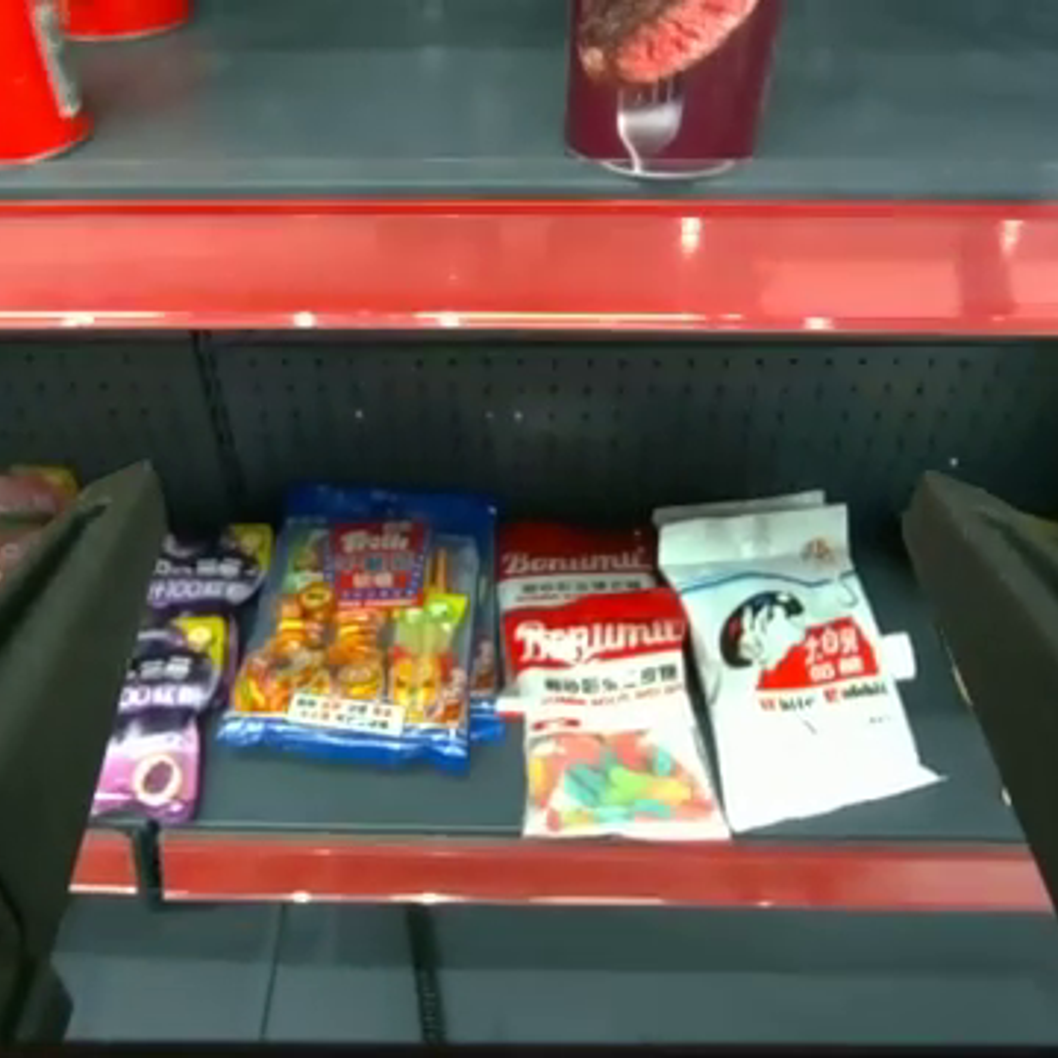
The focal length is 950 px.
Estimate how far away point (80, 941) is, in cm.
93.2
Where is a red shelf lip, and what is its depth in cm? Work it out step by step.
Position in the image: (994, 268)
Edges: (634, 328), (635, 202)
Size in pixels = √((635 - 634)² + (328 - 202)²) = 126 px
True size ≈ 3.9 cm
Distance = focal length · true size / size in pixels = 950 · 3.9 / 126 = 29.4 cm
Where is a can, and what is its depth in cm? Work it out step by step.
Position in the image: (668, 57)
Edges: (568, 89), (765, 89)
Size in pixels = 765 - 568 = 197 px
True size ≈ 6.2 cm
Distance = focal length · true size / size in pixels = 950 · 6.2 / 197 = 29.9 cm
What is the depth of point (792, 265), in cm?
29.9
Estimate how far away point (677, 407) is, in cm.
72.1
